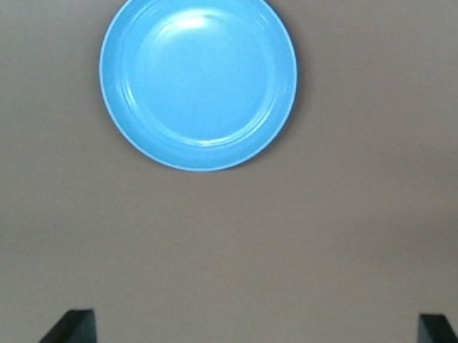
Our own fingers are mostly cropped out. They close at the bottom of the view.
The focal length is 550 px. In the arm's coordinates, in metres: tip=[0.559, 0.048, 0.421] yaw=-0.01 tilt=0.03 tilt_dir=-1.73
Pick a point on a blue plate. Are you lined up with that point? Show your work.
Blue plate: pixel (199, 65)
Where the gripper would land: (285, 127)
Error right in the image ~ -0.088 m
Error up in the image ~ 0.067 m
Image right, in the arm's axes = (cos(yaw), sin(yaw)) = (cos(-0.01), sin(-0.01)) = (1.000, -0.010)
Image up, in the arm's axes = (-sin(yaw), cos(yaw)) = (0.010, 1.000)
Move = error right * image right + error up * image up = -0.088 * (1.000, -0.010) + 0.067 * (0.010, 1.000) = (-0.087, 0.068) m
New position = tip + move = (0.559, 0.048) + (-0.087, 0.068) = (0.472, 0.116) m
Distance to move = sqrt((-0.087)**2 + 0.068**2) = 0.110 m
Lined up (within 0.02 m)? 0.110 >= 0.02, so no
